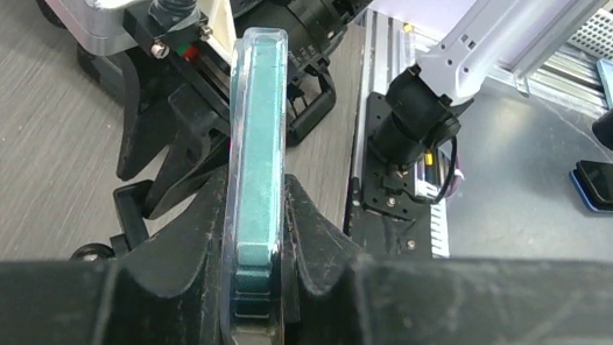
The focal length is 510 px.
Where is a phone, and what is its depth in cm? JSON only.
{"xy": [255, 117], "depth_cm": 10.4}
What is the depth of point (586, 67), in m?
1.001
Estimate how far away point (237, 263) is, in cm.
9.1
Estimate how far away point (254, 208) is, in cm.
9.5
